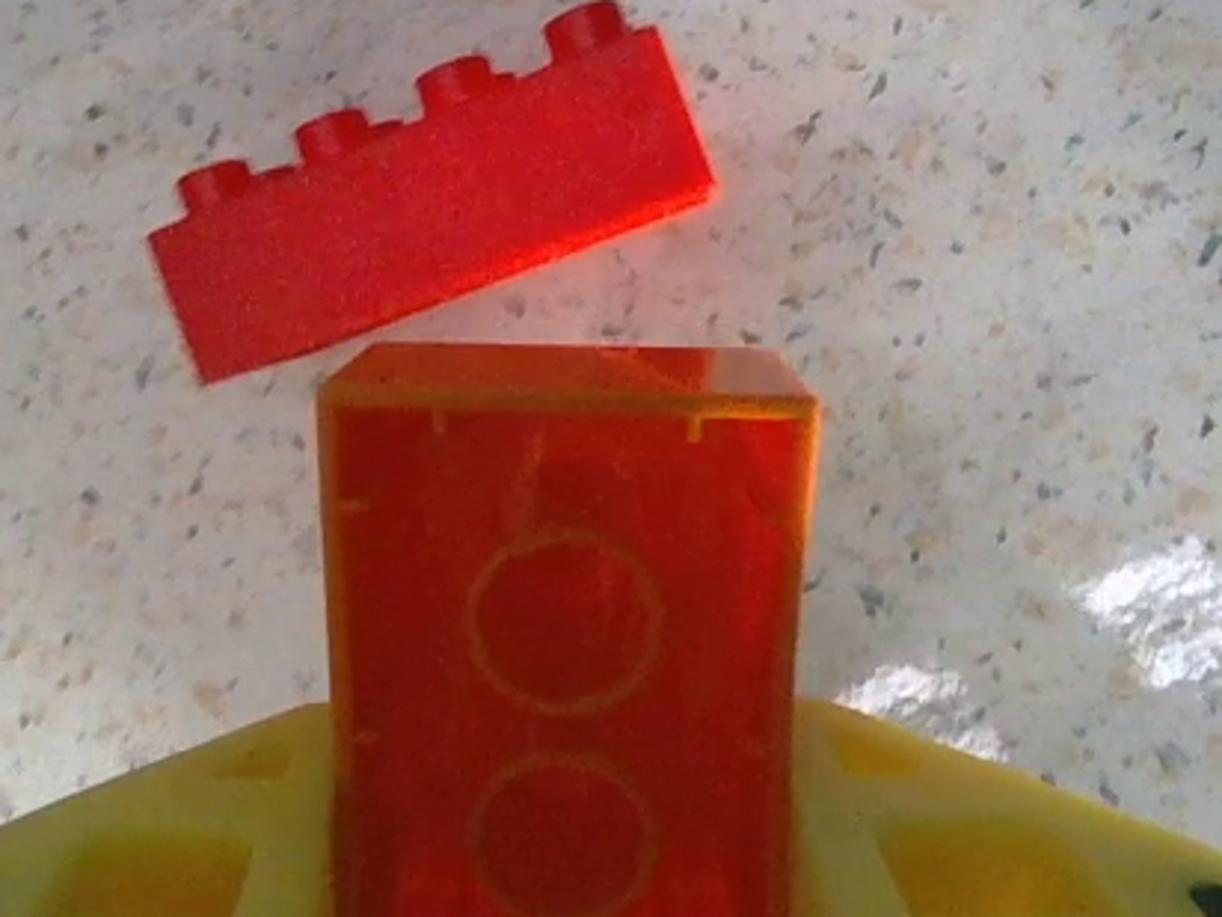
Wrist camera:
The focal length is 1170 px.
the long red brick seen at [434, 224] width	21 mm
length of the long red brick seen at [434, 224]	62 mm
more distant of the orange brick seen at [567, 725] / the long red brick seen at [434, 224]	the long red brick
